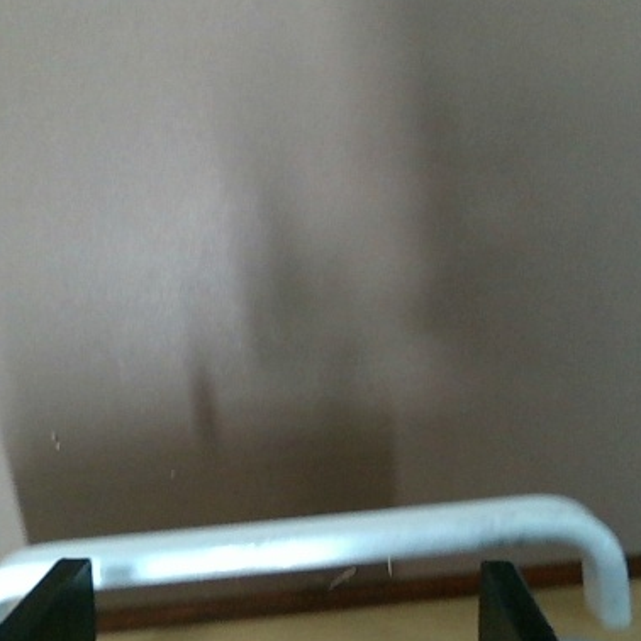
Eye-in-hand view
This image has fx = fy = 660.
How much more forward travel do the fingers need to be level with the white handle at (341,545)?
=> about 6 mm
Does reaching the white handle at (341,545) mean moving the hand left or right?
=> right
